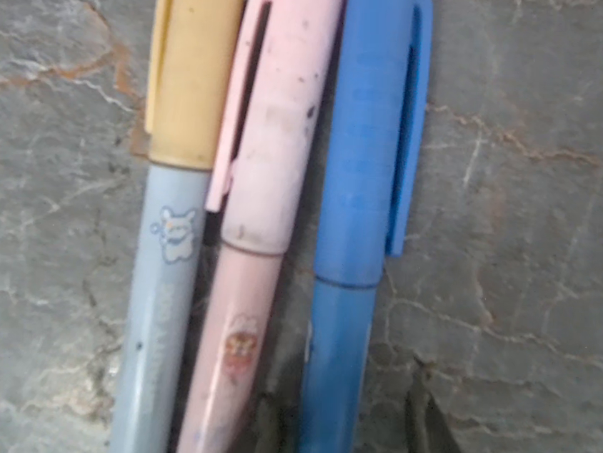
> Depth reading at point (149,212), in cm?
The camera is 9.3 centimetres from point (149,212).
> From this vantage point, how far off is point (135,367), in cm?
That's 9.7 centimetres.
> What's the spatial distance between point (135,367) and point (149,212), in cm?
They're about 2.7 centimetres apart.
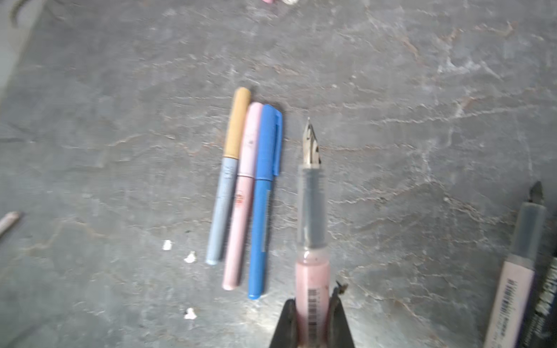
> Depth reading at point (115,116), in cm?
The camera is 30.8 centimetres from point (115,116).
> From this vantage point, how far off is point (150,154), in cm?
That's 26.7 centimetres.
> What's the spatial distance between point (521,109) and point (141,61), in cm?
They're about 36.3 centimetres apart.
